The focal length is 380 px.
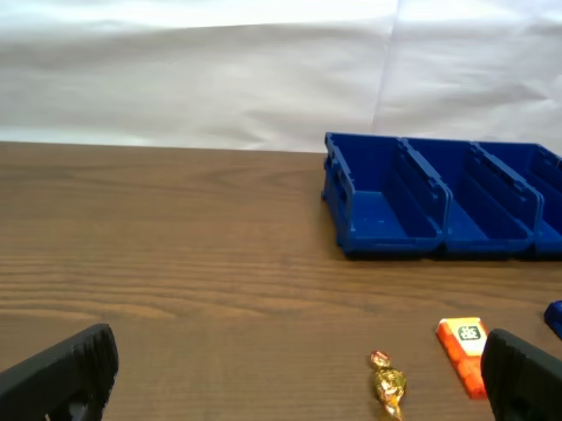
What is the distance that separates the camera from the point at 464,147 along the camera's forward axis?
19.22 inches

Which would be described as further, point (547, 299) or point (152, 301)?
point (547, 299)

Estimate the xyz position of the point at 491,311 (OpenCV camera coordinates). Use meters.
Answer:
(0.193, 0.093, 0.341)

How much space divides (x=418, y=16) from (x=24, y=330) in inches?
22.75

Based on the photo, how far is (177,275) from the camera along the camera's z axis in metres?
0.358

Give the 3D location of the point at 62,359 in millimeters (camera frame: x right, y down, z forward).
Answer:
(-47, 32, 82)

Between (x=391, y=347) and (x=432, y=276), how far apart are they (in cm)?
11.0

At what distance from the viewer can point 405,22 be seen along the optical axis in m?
0.523

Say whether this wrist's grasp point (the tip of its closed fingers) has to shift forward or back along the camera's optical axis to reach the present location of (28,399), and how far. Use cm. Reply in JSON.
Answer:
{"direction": "back", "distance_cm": 2.4}

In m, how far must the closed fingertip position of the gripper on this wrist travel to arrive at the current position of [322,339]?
0.221

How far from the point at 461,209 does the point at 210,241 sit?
0.327 meters

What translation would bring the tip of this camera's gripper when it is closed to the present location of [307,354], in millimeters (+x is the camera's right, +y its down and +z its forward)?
(17, 75, 195)

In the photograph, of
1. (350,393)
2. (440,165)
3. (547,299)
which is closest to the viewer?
(350,393)

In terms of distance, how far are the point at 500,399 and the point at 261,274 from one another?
294mm

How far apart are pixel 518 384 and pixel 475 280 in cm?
34.2

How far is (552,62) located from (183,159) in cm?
58.5

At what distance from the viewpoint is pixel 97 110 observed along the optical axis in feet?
1.883

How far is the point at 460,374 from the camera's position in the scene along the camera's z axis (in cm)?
27.9

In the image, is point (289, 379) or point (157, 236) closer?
point (289, 379)

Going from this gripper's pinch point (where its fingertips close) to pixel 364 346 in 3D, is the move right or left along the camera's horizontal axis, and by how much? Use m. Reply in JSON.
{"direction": "right", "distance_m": 0.064}

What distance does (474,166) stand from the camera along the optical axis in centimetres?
47.1

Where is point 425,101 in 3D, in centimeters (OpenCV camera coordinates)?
(22.7, -17.1, 58.6)

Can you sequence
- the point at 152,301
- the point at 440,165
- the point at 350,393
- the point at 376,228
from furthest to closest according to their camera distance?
the point at 440,165
the point at 376,228
the point at 152,301
the point at 350,393

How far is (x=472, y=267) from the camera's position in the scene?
1.298 feet

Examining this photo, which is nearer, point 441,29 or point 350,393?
point 350,393

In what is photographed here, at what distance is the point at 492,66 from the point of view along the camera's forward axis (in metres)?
0.565

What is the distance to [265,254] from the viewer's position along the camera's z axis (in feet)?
1.294
